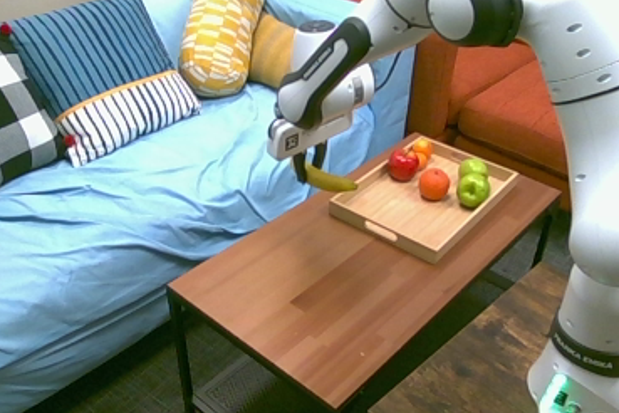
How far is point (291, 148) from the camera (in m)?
1.284
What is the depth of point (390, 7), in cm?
94.4
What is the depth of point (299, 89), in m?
1.085
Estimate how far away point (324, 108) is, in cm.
108.6
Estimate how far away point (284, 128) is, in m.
1.244
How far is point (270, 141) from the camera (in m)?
1.261
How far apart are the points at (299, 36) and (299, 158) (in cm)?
26.3
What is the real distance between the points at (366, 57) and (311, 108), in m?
0.139
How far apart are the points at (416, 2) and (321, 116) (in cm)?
25.7
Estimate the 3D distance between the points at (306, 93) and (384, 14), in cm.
19.2
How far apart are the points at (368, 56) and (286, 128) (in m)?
0.298
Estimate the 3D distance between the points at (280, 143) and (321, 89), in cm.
22.2
